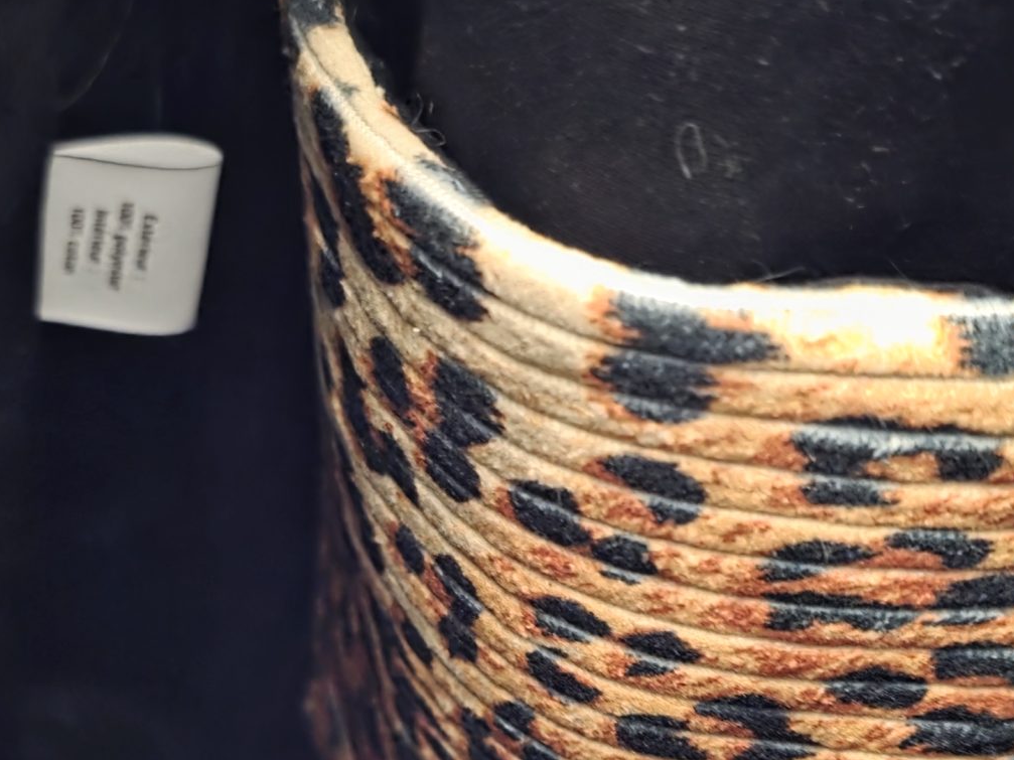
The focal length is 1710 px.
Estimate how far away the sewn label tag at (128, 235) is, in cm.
24.5
